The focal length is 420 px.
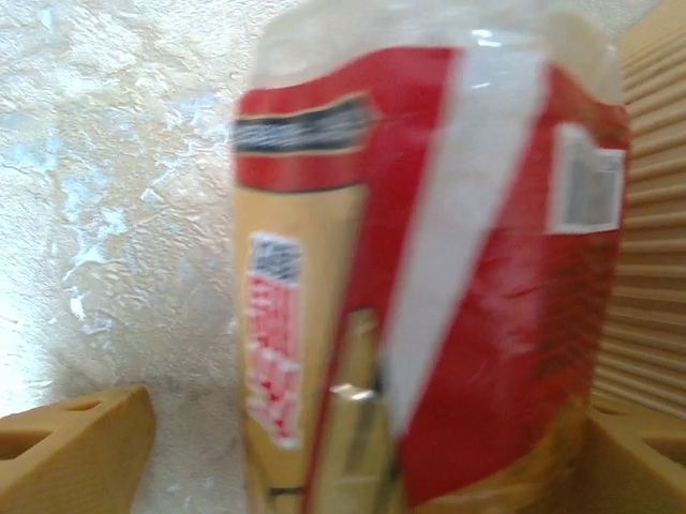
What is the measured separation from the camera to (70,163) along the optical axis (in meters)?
0.093

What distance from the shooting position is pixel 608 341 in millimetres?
100

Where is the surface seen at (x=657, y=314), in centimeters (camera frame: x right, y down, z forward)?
(6.4, 1.2, 8.4)

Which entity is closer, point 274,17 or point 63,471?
point 63,471

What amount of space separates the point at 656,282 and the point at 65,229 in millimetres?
124

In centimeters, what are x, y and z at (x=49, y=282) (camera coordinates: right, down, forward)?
(-6.4, 0.6, 9.2)

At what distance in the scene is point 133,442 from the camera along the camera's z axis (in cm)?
8.7

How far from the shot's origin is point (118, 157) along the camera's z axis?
9.6 cm

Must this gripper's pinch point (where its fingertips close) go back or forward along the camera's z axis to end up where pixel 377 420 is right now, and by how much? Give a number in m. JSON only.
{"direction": "back", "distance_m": 0.032}

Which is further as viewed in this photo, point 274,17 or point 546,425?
point 274,17

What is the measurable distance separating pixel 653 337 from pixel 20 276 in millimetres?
135

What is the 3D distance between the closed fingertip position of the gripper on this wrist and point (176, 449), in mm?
41

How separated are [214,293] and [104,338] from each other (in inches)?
1.02

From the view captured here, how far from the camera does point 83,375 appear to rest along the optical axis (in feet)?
0.305

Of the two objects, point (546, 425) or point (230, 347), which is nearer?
point (546, 425)

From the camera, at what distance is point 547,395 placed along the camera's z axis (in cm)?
6.2

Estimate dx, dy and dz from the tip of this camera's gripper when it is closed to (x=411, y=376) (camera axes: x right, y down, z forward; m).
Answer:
(0.009, -0.017, -0.035)

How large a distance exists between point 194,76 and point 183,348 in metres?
0.065

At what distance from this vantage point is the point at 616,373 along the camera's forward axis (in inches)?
3.99

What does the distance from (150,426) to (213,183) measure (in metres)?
0.057

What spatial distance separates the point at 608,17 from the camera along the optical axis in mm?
136

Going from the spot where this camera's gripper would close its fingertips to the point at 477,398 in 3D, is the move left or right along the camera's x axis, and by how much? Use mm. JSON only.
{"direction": "right", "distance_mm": 18}

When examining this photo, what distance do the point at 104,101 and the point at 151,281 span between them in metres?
0.043

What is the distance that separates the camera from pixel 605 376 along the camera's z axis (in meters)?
0.106

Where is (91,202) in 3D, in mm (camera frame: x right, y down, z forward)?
(-56, -12, 94)
